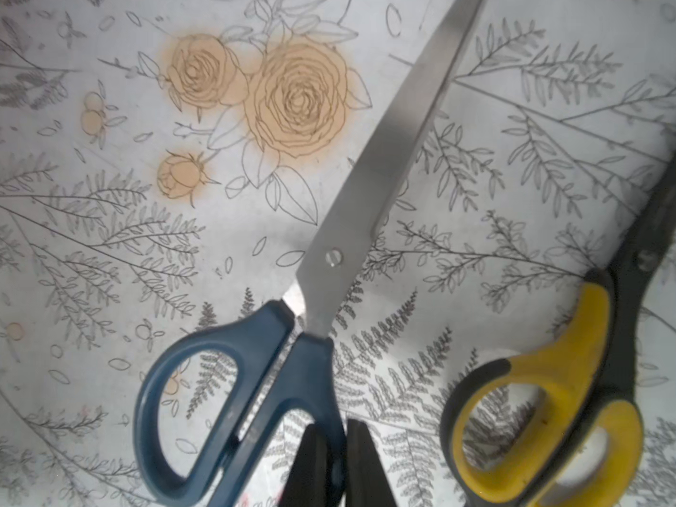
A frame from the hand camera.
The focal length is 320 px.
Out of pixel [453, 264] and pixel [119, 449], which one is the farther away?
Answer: In this photo, of pixel [453, 264] and pixel [119, 449], the more distant one is pixel [119, 449].
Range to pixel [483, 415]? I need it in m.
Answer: The camera's distance to pixel [483, 415] comes out to 0.125 m.
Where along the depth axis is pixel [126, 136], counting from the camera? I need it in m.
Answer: In camera coordinates, pixel [126, 136] has a depth of 0.134 m.
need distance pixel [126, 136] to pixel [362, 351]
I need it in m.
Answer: The direct distance between pixel [126, 136] and pixel [362, 351] works out to 0.128 m.
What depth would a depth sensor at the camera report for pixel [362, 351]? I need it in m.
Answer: The distance from the camera to pixel [362, 351] is 0.128 m.
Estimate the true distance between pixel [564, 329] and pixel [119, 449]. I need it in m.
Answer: A string stretched from pixel [564, 329] to pixel [119, 449] would measure 0.195 m.
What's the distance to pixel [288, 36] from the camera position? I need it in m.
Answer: Measured from the camera, pixel [288, 36] is 0.123 m away.
